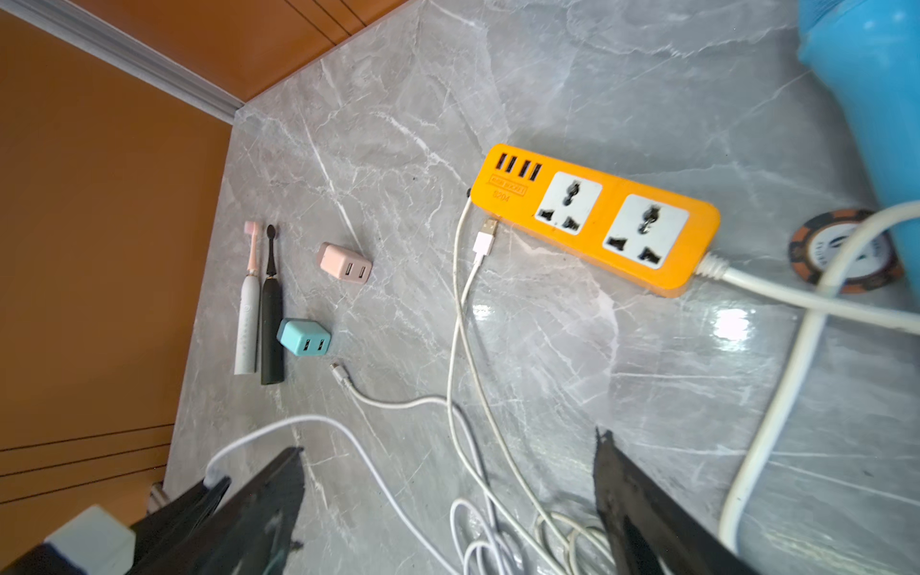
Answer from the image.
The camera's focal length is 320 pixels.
Operator: If the chip at pixel (806, 254) is to end up where the USB plug at pixel (484, 238) is now, must it go right or left in the camera view?
Robot: left
Operator: Which of the two gets the smaller horizontal pixel coordinate, the chip at pixel (806, 254) or the USB plug at pixel (484, 238)?
Robot: the USB plug
Operator: To make 'the chip at pixel (806, 254) is ___ the camera than the USB plug at pixel (484, 238)' true, which would you put in the blank, farther from or closer to?
Robot: closer to
